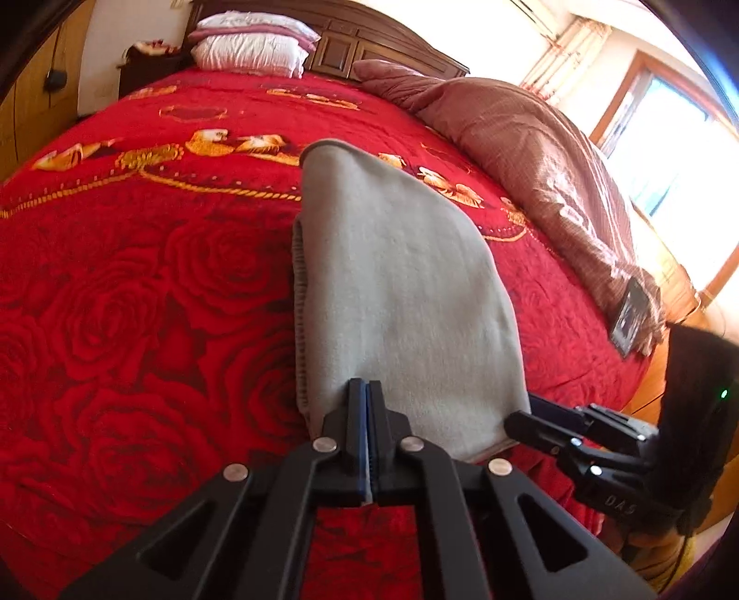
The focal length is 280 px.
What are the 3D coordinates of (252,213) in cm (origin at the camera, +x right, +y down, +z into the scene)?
(-8.0, -7.9, 19.8)

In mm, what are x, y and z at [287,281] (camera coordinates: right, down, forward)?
(-42, -21, 168)

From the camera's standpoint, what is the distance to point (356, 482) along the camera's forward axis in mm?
65

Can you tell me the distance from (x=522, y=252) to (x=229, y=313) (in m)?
0.392

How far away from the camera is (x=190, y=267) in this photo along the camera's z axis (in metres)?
0.148

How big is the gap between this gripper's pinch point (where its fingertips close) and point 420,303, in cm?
5.6

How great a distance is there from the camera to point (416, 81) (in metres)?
1.006

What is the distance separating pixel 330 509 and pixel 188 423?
0.074 meters

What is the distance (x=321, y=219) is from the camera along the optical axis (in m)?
0.139

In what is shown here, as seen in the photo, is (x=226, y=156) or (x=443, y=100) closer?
(x=226, y=156)

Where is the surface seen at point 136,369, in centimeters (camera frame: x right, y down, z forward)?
(-10.6, 2.6, 10.4)

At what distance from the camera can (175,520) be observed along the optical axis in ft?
0.139

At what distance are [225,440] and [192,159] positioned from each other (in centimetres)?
28.2

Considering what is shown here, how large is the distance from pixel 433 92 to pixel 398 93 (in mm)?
387

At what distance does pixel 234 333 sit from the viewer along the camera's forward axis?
5.36 inches

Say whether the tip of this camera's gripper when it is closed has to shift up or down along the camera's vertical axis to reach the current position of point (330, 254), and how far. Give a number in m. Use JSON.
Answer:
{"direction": "up", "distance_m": 0.064}

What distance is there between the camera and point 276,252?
0.591ft

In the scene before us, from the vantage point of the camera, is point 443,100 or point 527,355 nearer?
point 527,355

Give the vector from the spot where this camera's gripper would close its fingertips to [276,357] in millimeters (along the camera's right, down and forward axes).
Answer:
(-40, -14, 8)

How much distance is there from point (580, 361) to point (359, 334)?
292 millimetres

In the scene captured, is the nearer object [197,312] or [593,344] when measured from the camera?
[197,312]

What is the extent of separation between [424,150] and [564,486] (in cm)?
65.2

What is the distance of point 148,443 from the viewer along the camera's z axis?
3.53 inches

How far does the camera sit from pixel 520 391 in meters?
0.151

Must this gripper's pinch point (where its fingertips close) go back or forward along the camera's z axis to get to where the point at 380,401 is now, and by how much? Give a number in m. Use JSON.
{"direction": "back", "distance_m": 0.028}

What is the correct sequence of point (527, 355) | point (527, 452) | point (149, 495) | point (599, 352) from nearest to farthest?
point (149, 495)
point (527, 452)
point (527, 355)
point (599, 352)

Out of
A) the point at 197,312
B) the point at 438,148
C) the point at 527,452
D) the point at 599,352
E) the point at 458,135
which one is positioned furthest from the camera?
the point at 458,135
